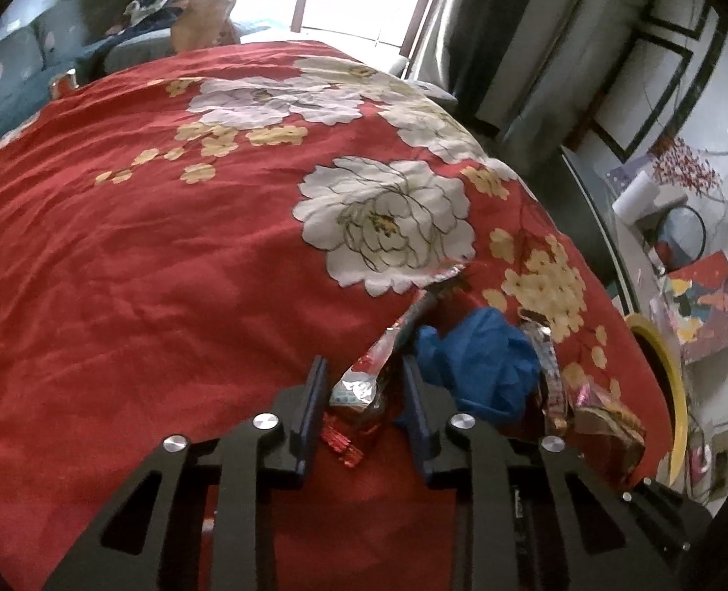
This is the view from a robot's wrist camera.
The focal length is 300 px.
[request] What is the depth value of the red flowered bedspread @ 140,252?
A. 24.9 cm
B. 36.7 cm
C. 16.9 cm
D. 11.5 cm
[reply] D
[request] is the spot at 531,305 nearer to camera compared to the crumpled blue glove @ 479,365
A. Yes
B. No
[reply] B
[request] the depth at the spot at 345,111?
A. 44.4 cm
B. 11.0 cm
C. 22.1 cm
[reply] C
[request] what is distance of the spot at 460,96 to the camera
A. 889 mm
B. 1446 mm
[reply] B
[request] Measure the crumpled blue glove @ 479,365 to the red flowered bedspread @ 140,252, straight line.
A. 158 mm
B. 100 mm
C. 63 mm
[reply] A
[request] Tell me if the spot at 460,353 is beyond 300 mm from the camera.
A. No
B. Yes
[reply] A
